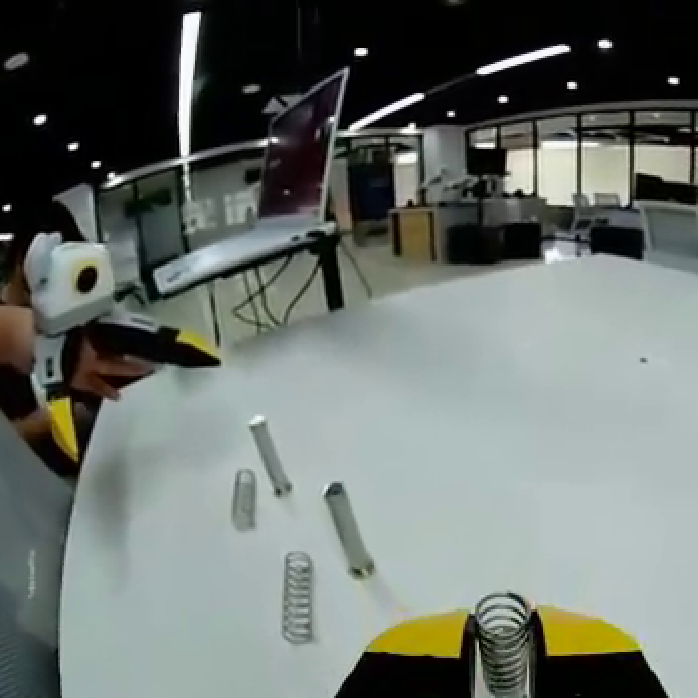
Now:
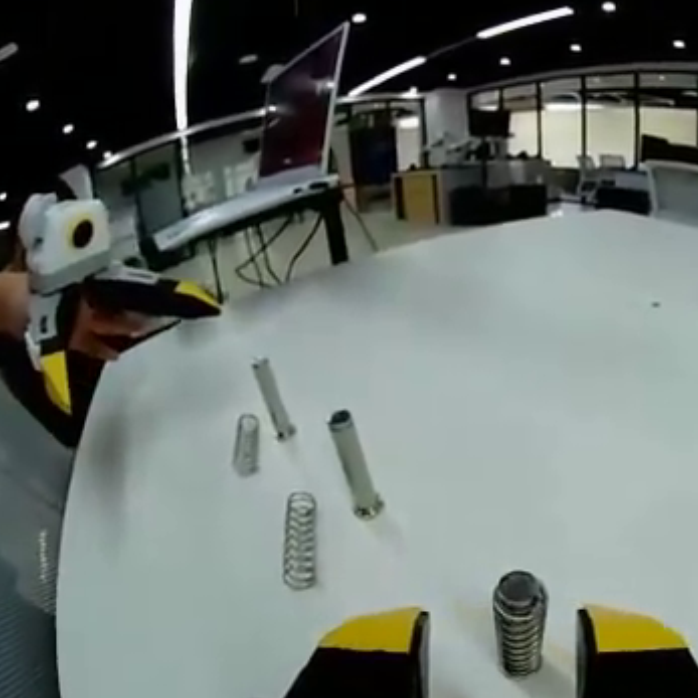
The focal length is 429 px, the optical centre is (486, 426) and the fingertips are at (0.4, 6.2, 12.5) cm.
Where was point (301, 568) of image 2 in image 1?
[299, 623]
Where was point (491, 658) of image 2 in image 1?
out of view
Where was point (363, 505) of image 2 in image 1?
[356, 566]
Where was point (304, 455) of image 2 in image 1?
[300, 513]
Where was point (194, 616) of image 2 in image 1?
[196, 662]
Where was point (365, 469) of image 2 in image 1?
[359, 536]
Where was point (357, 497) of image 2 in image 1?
[350, 559]
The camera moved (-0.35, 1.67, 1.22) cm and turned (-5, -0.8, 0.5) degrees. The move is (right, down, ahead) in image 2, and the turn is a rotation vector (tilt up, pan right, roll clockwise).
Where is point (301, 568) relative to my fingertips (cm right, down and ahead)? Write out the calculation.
Match in image 1: (299, 623)
Lens distortion: too large to triangulate
Depth by eye ≈ 18.3 cm
Right of the camera ≈ -8.8 cm
Down from the camera ≈ 6.8 cm
From the fingertips = (right, down, depth) − fingertips = (-8.8, 6.8, 18.3) − (0.4, 6.2, 12.5) = (-9.2, 0.6, 5.8) cm
Would closing now pinch that exact spot? no
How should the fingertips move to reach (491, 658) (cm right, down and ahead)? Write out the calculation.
Match in image 1: out of view, so can't triangulate
Depth by eye ≈ 14.6 cm
Right of the camera ≈ 0.2 cm
Down from the camera ≈ 8.9 cm
From the fingertips = (right, down, depth) − fingertips = (0.2, 8.9, 14.6) − (0.4, 6.2, 12.5) = (-0.2, 2.7, 2.1) cm
Would closing now pinch that exact spot? no
